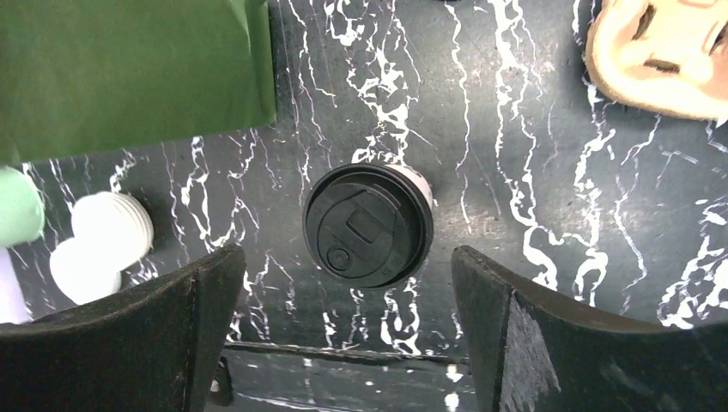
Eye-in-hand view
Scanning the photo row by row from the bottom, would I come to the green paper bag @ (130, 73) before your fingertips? Nope.
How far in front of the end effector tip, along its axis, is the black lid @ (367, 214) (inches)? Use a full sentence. Only counting the approach direction, the black lid @ (367, 214) is forward of the fingertip plane by 2.5 in.
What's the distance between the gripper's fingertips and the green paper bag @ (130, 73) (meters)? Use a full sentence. Measured from the fingertips, the green paper bag @ (130, 73) is 0.164 m away.
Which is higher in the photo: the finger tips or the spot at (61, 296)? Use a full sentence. In the photo, the finger tips appear higher than the spot at (61, 296).
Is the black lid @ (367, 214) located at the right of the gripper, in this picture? Yep.
